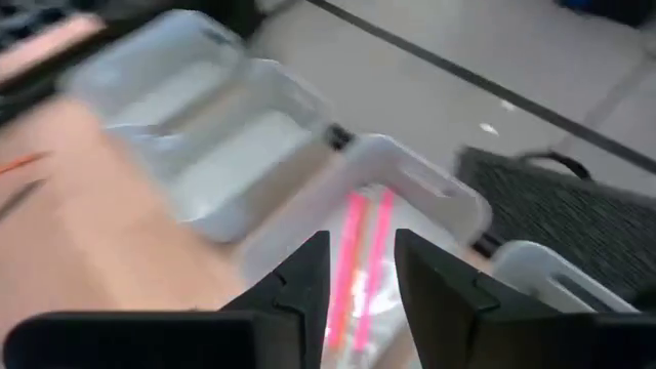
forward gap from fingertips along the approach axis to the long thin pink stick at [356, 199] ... 251mm
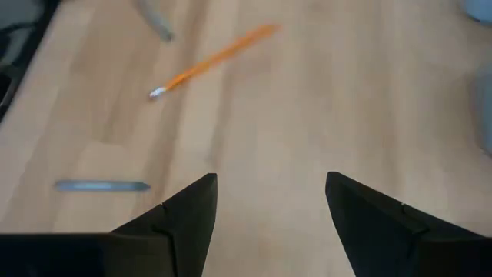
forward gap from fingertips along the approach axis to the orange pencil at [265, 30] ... 244mm
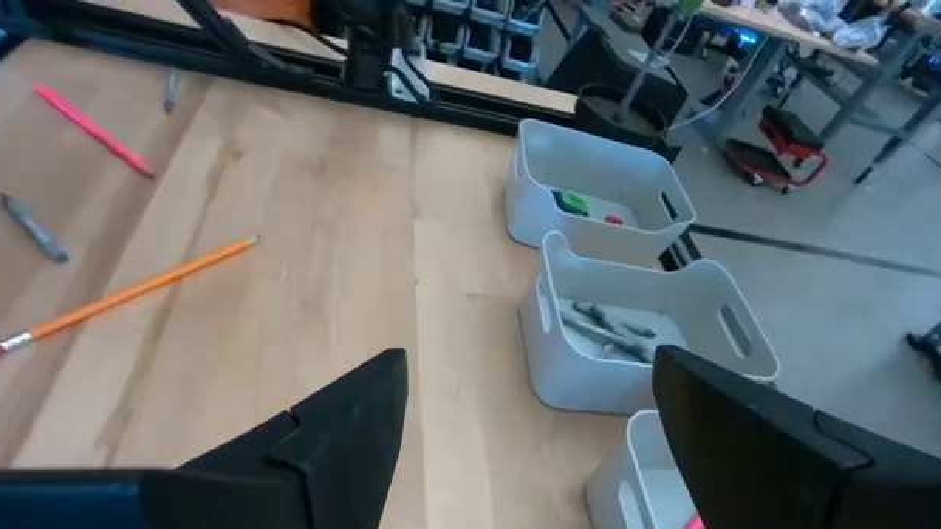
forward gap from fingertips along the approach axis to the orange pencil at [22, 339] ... 190mm
